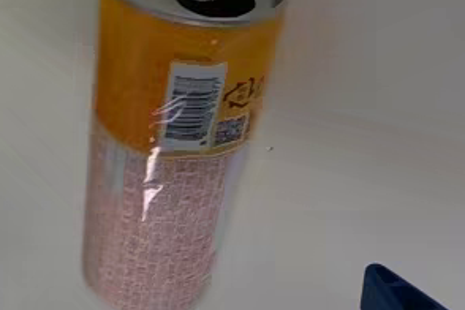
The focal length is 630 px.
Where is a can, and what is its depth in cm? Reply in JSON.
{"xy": [184, 51], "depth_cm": 15.7}
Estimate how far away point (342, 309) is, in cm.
23.7
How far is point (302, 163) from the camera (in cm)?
21.5
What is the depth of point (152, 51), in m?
0.159
